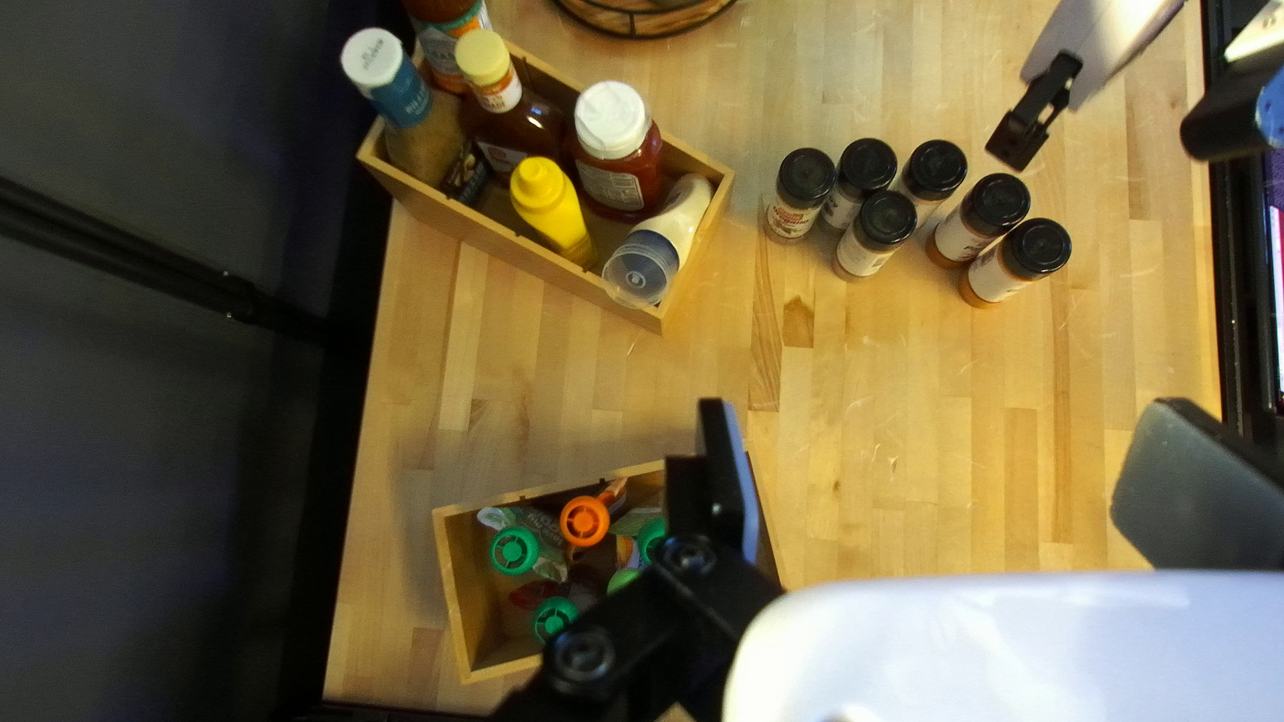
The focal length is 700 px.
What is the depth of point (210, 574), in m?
0.686
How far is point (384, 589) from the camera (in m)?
0.626
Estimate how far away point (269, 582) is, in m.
0.774
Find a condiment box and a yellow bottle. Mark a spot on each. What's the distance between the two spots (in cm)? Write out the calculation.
Condiment box: pixel (488, 226), depth ~ 57.2 cm
Yellow bottle: pixel (542, 189), depth ~ 51.6 cm
Offset in the image plane ~ 5.3 cm
Depth offset = 57.2 - 51.6 = 5.6 cm
Straight-line distance = sqrt(offset in the image plane**2 + depth offset**2) = sqrt(5.3**2 + 5.6**2) = 7.7 cm
